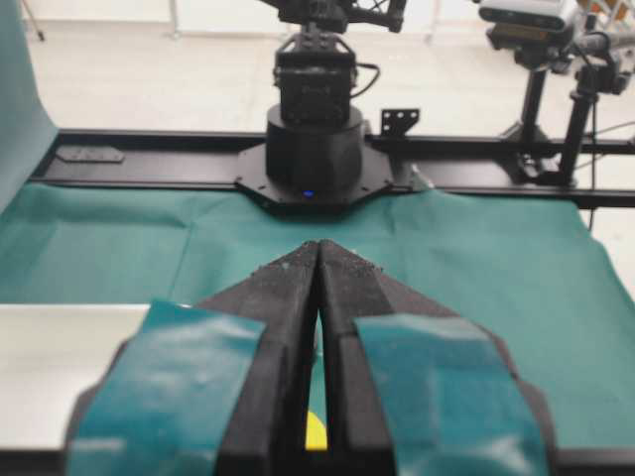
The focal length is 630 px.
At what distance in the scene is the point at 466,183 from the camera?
85.9 centimetres

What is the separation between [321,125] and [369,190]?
0.10 metres

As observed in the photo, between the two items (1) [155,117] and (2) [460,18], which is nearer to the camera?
(1) [155,117]

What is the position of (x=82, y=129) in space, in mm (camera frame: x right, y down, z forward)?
(-348, -162, 976)

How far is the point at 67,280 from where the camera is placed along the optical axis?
0.65 metres

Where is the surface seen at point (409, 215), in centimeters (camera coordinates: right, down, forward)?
(12.5, -2.2, 77.2)

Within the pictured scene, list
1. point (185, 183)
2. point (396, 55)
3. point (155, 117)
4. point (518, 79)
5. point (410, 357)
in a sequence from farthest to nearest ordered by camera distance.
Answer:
1. point (396, 55)
2. point (518, 79)
3. point (155, 117)
4. point (185, 183)
5. point (410, 357)

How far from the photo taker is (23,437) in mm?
465

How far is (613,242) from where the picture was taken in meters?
2.17

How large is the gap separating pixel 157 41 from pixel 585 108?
368.0cm

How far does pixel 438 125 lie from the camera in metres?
2.98

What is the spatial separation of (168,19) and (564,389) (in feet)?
14.20

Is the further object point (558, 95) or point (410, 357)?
point (558, 95)

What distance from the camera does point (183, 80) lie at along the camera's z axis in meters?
3.42

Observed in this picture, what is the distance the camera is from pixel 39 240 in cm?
71.5

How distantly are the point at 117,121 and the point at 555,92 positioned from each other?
2081mm

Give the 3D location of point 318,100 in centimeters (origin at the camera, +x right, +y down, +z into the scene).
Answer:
(1.4, -16.2, 76.6)

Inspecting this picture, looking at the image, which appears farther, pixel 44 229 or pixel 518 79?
pixel 518 79

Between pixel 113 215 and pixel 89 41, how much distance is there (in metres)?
3.72

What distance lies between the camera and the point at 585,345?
0.58 metres

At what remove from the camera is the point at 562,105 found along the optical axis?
2.90 metres

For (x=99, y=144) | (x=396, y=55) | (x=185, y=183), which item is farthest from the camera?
(x=396, y=55)

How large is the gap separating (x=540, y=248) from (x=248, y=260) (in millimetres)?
329
